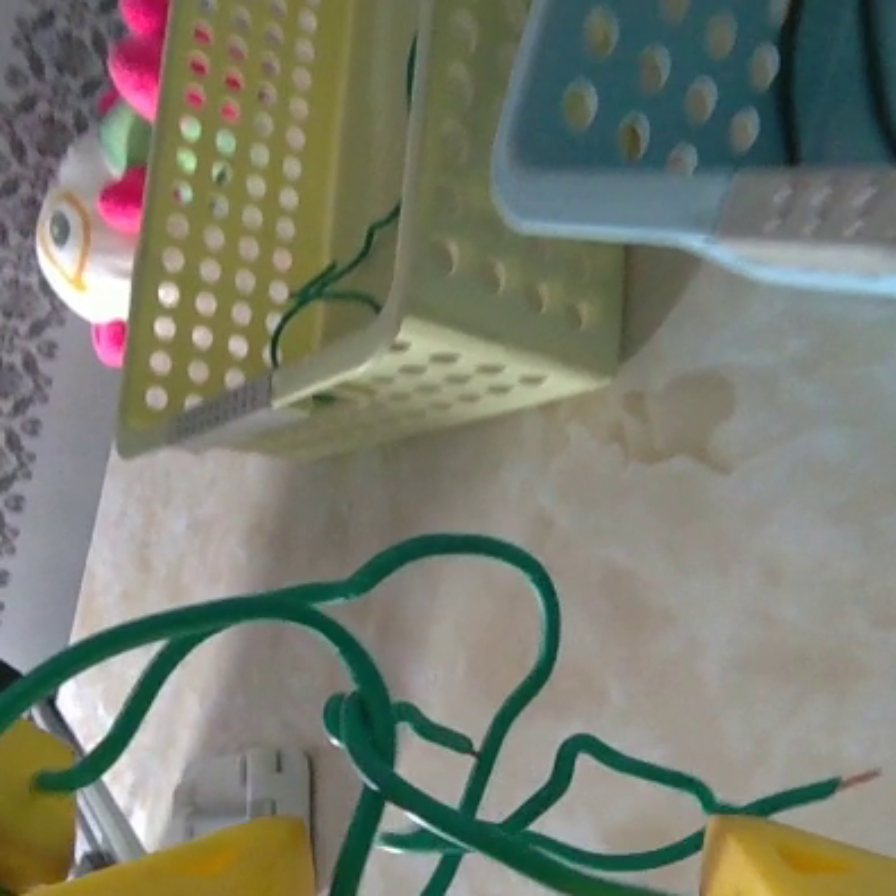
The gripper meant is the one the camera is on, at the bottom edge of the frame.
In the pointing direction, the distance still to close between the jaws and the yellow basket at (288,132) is 373 mm.
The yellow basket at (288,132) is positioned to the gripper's left.
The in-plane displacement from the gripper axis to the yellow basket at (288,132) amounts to 97 mm left and 58 mm up.
